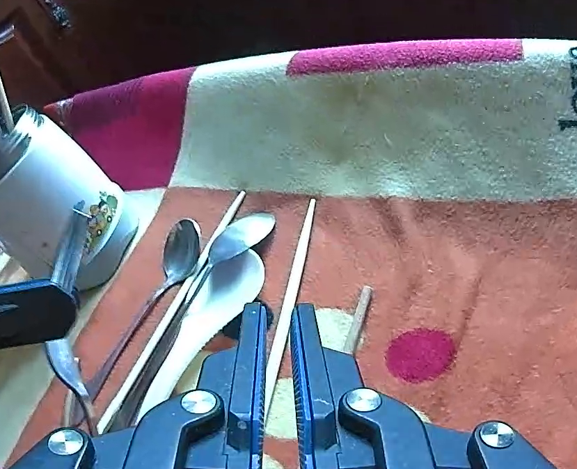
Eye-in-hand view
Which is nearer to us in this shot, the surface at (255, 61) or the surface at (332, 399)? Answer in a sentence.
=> Measured from the camera, the closer of the surface at (255, 61) and the surface at (332, 399) is the surface at (332, 399).
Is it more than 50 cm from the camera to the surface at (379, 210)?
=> Nope
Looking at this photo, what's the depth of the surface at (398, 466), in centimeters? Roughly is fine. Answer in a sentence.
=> From the lens, the surface at (398, 466) is about 6 cm away.
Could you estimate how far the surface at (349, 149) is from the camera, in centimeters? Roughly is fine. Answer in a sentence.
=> The surface at (349, 149) is at a depth of 27 cm.
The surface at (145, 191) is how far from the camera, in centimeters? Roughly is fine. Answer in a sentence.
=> From the look of it, the surface at (145, 191) is 35 cm from the camera.
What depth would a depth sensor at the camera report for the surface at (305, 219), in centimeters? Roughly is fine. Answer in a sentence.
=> The z-distance from the camera to the surface at (305, 219) is 26 cm.
